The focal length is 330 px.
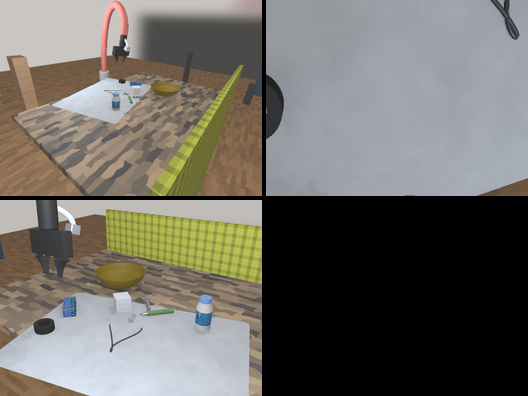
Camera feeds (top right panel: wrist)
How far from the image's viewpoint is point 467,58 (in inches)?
10.86

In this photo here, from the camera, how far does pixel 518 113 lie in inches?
12.00

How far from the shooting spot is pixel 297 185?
276mm

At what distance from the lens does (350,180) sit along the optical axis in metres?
0.287

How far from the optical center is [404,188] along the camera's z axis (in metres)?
0.304

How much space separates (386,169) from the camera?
0.959ft

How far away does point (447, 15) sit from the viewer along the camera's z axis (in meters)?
0.261
